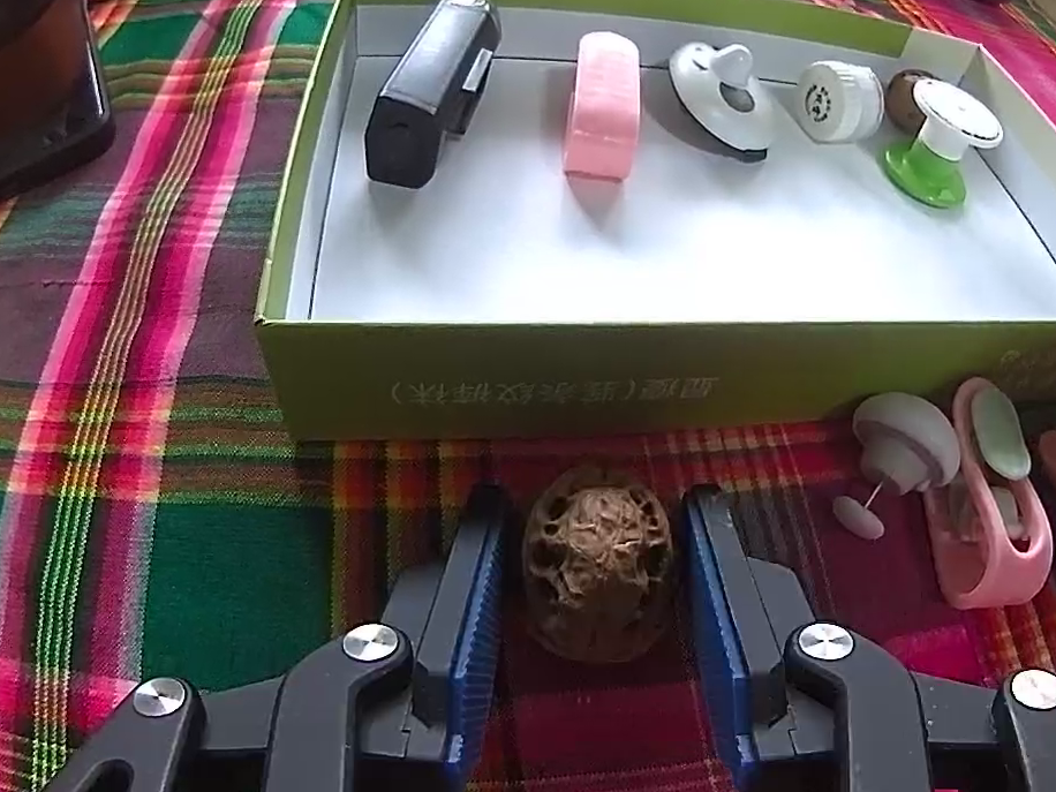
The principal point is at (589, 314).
Camera-frame coordinates of the walnut (x right, y up, z forward), in mm? [1, -37, 101]
